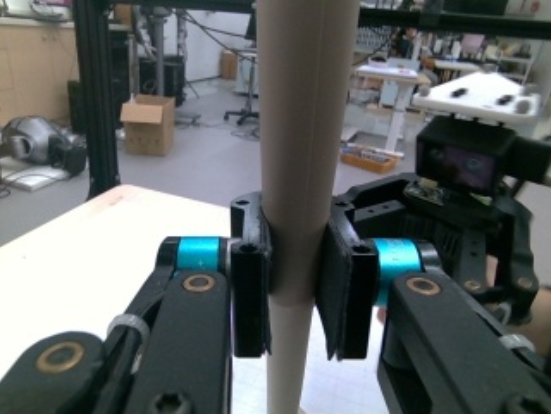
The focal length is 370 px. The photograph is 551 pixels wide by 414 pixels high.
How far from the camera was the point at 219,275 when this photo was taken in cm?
7.2

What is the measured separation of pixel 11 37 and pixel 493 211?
120.29 inches

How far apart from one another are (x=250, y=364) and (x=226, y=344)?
1.059 feet

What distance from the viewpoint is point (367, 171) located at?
2.881 meters

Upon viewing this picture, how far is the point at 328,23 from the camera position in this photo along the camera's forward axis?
63 mm

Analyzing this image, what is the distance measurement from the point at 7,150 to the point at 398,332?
2.531m

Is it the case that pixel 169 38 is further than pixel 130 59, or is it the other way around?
pixel 169 38

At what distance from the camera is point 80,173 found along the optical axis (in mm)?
2189

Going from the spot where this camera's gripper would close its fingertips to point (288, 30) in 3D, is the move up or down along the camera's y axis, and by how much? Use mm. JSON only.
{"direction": "up", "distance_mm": 37}

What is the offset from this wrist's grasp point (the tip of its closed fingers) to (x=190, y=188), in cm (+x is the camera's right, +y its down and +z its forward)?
(-50.7, -11.3, 205.7)

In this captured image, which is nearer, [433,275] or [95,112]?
[433,275]

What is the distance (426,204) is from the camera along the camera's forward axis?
0.686 ft

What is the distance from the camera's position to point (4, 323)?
35.8 cm

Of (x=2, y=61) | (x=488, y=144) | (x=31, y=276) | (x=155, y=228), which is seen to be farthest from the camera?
(x=2, y=61)

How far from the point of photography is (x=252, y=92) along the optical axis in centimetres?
477.2

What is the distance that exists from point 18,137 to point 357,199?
2.383 m

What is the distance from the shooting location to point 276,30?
0.215 feet

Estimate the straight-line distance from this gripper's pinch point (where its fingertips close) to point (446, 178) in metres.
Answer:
0.134

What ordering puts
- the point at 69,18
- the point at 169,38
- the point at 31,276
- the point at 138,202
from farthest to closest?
the point at 169,38
the point at 69,18
the point at 138,202
the point at 31,276

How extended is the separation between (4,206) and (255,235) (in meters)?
2.131

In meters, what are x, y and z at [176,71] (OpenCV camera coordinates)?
(-0.954, -1.301, 3.519)

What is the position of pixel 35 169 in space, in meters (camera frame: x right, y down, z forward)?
(-1.392, -0.215, 2.062)

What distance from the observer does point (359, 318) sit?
3.32 inches

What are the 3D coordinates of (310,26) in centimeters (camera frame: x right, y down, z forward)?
(0.6, -3.0, 6.3)

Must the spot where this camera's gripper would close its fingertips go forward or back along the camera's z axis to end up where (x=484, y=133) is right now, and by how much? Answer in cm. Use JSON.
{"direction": "forward", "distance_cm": 7.7}

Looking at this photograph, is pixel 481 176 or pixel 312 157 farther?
pixel 481 176

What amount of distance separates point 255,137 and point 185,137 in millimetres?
649
